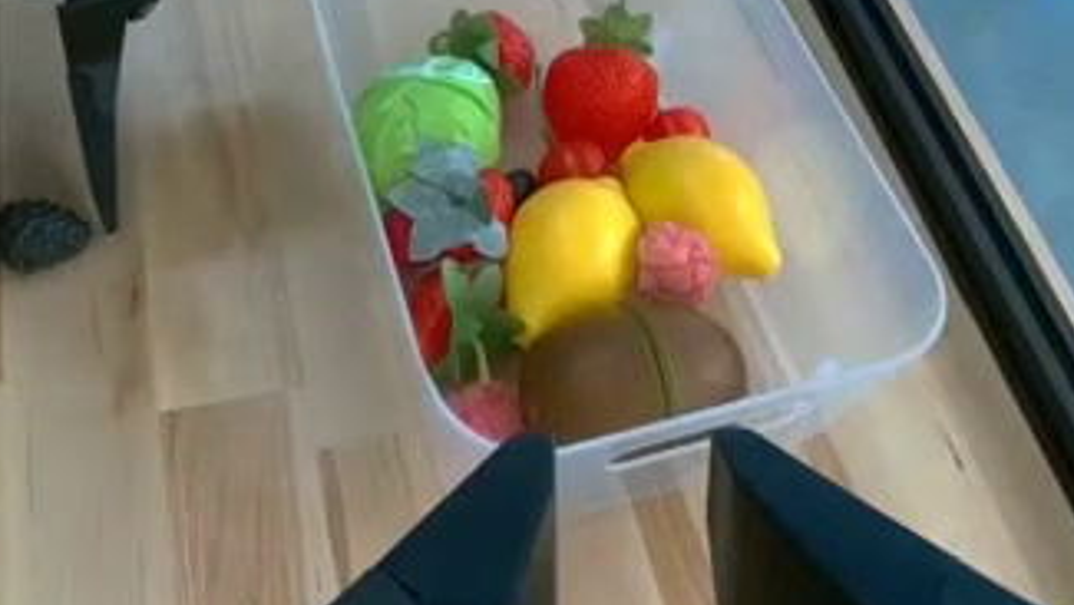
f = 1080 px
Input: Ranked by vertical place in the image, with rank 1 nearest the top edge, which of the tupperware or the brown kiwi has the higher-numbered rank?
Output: the brown kiwi
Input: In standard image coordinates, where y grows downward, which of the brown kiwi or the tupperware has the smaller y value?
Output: the tupperware
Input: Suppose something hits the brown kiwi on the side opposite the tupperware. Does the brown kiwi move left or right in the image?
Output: right
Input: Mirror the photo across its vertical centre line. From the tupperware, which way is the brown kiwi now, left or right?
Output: right
